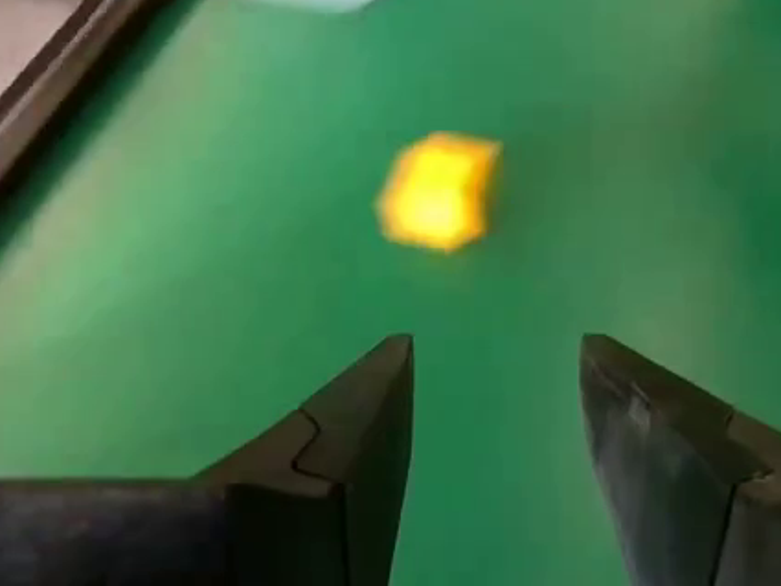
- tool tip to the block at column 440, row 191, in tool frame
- 1.4 cm to the left, then 0.1 cm up, then 13.3 cm forward
